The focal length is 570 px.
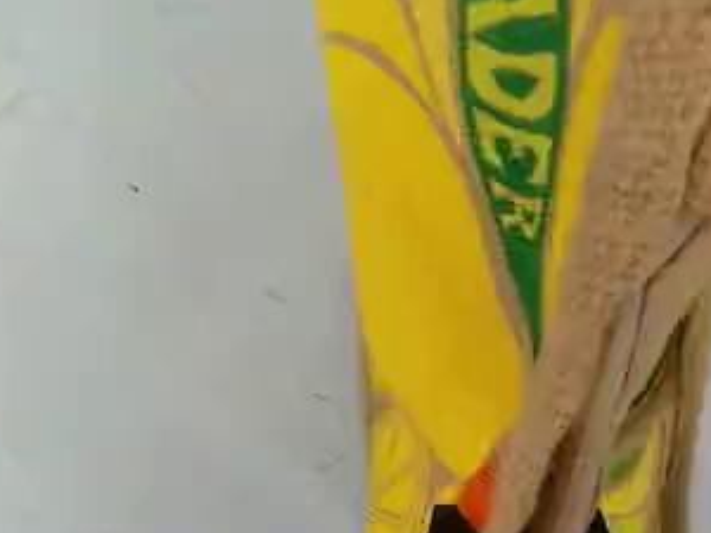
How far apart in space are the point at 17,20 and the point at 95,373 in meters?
0.21

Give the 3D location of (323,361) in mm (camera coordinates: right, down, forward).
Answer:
(-21, 64, 401)

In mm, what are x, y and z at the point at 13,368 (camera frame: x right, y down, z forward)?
(-228, 75, 458)

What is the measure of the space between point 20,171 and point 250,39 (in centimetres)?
16.9

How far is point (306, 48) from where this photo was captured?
0.38m

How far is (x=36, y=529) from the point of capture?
472mm

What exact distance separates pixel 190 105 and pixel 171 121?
0.02 meters

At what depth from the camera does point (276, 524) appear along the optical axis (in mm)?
424

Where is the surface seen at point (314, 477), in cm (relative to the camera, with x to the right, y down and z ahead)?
(-3.2, 15.1, 41.2)

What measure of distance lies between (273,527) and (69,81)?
311 millimetres

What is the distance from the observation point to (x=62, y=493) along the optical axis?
463 millimetres

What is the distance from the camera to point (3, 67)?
0.43 m

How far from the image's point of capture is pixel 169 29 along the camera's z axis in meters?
0.40

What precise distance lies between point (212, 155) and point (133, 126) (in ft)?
0.16

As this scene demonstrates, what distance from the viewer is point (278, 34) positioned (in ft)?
1.27

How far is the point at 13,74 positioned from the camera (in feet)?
1.42

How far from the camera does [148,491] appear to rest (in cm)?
44.5

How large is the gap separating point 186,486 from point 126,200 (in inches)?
7.80
